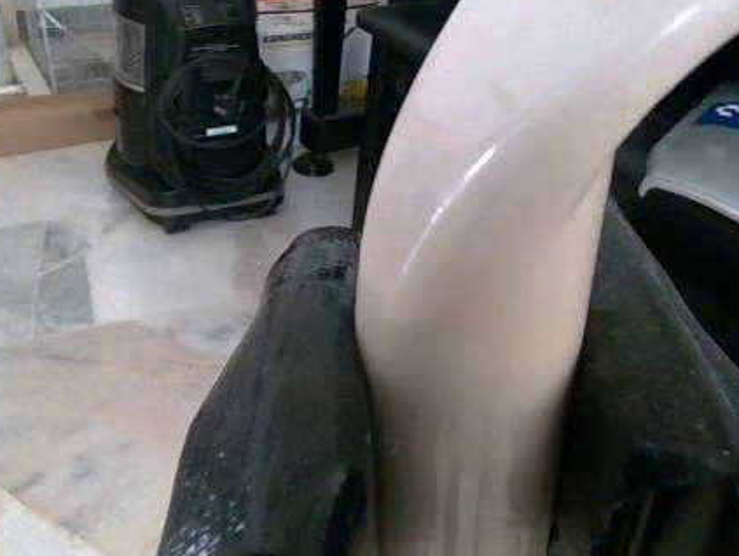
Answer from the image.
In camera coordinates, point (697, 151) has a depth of 25.2 inches.
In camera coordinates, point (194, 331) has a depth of 41.9 inches.
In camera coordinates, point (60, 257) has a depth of 45.5 inches.
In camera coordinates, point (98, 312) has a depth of 42.2 inches.
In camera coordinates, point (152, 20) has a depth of 42.6 inches.
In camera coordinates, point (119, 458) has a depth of 34.7 inches.
